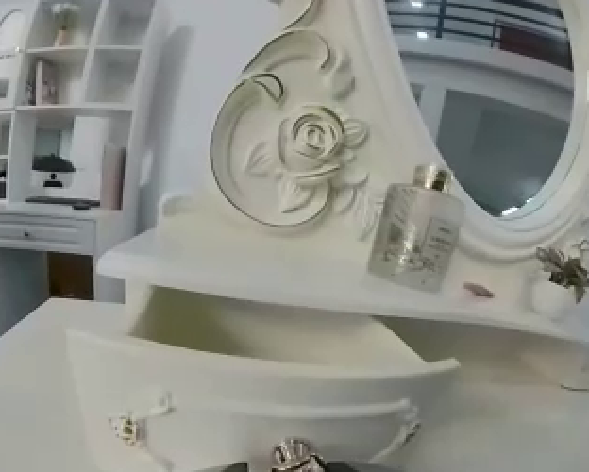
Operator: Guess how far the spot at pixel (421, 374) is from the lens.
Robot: 11.3cm
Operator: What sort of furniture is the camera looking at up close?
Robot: It is a cream-white dressing table with an ornate carved mirror frame.
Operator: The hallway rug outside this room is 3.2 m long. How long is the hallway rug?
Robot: The hallway rug is 3.2 m long.
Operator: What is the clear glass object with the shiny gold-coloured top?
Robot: A glass bottle, like a perfume bottle
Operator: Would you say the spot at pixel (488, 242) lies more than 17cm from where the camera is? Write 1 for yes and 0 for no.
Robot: 1
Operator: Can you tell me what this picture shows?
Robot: A cream vanity with an open drawer, a carved rose beside an oval mirror, a glass bottle and a small potted plant on its ledge, and white shelves in the background.
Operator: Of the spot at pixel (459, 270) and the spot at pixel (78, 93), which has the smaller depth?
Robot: the spot at pixel (459, 270)
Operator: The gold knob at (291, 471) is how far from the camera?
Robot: 8.5cm
